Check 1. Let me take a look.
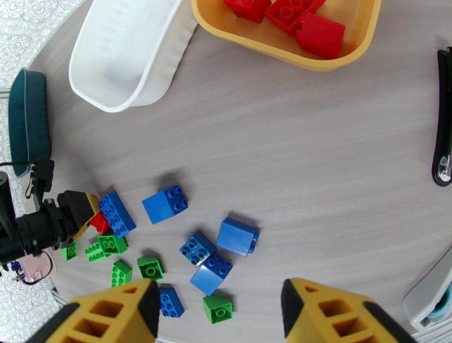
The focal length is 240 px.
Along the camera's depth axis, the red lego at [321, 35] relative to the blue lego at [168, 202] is closer.
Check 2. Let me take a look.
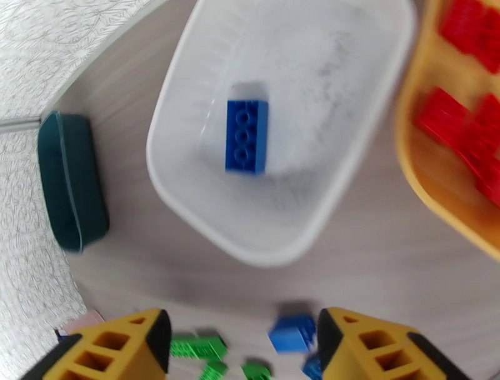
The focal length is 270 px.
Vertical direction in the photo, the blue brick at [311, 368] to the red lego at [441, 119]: up.
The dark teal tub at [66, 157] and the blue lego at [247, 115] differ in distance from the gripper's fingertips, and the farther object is the dark teal tub.
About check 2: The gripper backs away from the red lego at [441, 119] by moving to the left.
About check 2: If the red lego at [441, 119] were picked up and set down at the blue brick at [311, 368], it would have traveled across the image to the left.
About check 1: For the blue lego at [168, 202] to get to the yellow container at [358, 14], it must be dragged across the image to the right.
